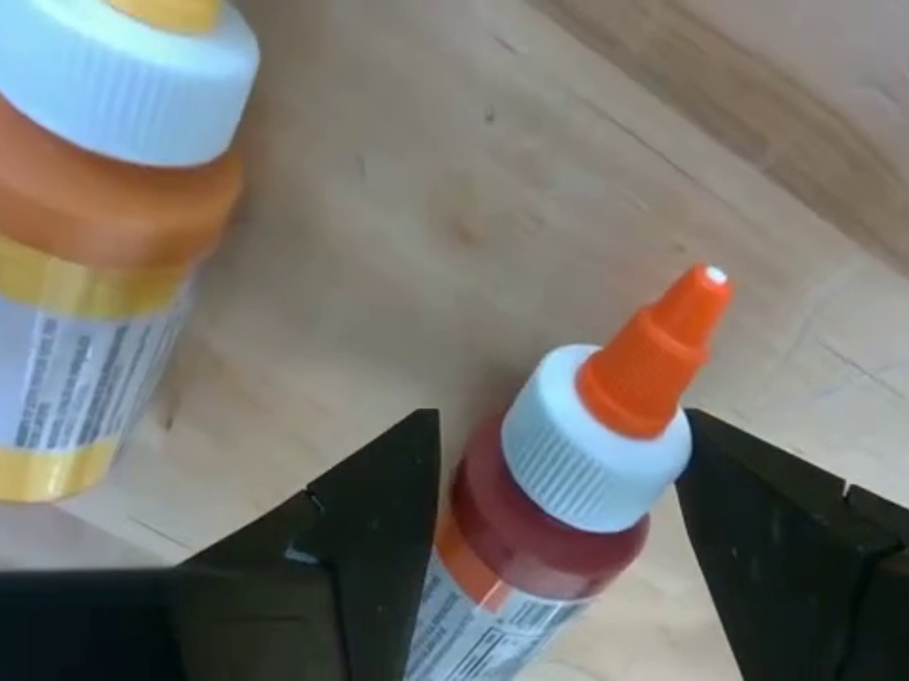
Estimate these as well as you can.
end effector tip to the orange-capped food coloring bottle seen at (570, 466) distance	23 millimeters
